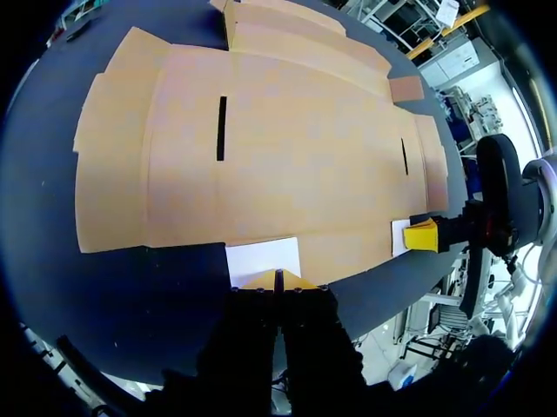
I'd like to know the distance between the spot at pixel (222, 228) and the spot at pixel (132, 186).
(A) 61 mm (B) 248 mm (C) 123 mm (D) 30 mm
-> A
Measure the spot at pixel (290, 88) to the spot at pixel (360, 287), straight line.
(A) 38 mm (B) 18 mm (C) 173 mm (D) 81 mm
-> C
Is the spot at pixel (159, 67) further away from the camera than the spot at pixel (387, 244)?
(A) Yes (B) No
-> B
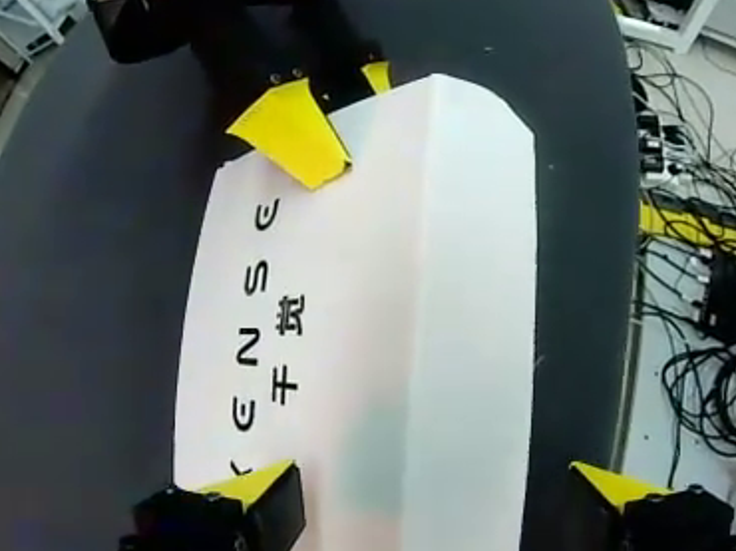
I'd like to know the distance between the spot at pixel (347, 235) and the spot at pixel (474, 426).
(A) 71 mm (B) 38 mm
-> A
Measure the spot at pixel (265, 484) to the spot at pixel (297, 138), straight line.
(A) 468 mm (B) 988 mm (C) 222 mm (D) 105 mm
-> D
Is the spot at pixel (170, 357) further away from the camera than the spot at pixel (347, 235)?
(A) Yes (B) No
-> A
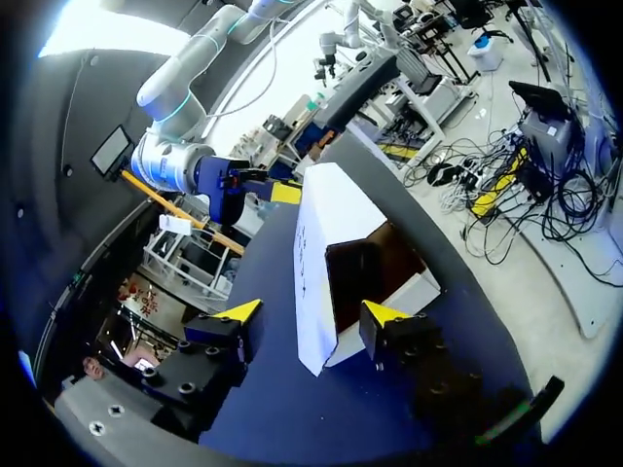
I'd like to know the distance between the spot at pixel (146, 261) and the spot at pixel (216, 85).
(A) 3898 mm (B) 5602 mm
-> A
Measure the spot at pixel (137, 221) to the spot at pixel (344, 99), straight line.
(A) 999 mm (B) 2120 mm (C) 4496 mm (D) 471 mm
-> C
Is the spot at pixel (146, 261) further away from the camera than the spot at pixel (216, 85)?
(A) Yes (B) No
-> B
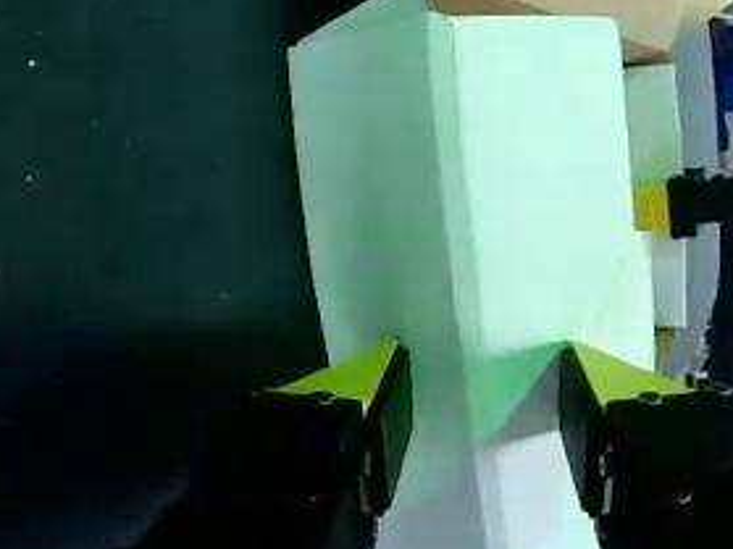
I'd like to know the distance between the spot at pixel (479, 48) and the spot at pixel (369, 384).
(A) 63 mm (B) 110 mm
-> A
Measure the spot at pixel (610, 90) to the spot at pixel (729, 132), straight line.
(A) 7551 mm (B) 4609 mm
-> B
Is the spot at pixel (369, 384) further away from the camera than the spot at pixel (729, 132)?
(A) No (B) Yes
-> A
